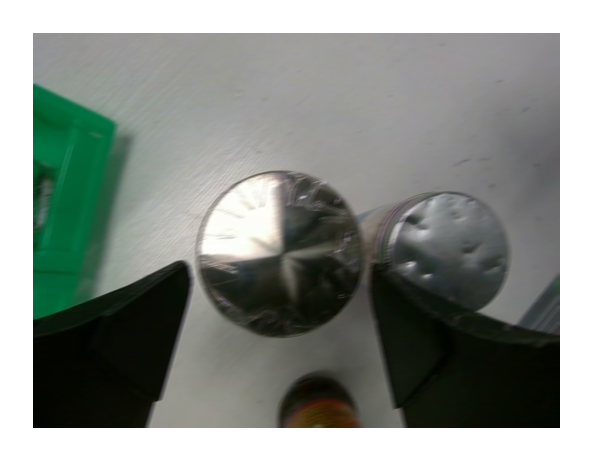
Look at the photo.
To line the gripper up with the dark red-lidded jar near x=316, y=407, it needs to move 25 mm to the right.
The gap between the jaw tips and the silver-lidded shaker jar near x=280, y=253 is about 21 mm.
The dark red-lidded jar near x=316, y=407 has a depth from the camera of 231 mm.
